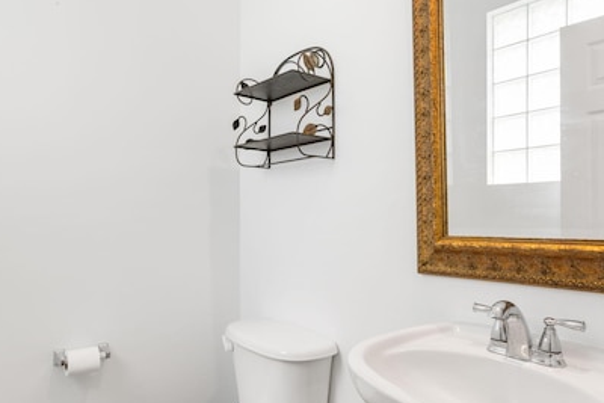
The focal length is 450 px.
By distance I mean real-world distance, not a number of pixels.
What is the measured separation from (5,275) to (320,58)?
1.25 metres

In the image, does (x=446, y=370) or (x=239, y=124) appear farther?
(x=239, y=124)

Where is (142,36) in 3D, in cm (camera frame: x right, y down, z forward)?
(-60, -62, 174)

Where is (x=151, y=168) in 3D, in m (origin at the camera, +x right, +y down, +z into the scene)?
(-0.57, -0.13, 1.74)

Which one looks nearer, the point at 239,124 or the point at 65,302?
the point at 65,302

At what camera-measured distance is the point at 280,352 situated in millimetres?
1364

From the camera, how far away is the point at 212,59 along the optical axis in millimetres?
1902

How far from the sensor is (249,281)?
1874mm

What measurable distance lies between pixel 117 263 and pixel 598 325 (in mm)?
1491

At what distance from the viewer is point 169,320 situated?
68.9 inches

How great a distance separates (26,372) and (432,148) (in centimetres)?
147

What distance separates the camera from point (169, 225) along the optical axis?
1.76m

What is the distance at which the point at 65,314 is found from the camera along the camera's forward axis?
155cm

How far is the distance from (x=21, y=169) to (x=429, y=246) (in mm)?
1316

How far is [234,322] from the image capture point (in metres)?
1.78

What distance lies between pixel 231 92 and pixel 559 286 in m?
1.47

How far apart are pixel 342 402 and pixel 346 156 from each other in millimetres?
792

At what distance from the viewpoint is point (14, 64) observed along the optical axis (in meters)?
1.50

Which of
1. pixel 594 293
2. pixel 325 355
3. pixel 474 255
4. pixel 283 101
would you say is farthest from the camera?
pixel 283 101

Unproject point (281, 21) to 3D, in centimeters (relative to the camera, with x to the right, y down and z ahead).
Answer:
(-8, -69, 175)

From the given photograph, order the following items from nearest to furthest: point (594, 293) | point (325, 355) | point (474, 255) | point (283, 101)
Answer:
point (594, 293)
point (474, 255)
point (325, 355)
point (283, 101)

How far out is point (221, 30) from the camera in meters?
1.93

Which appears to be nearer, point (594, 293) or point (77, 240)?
point (594, 293)
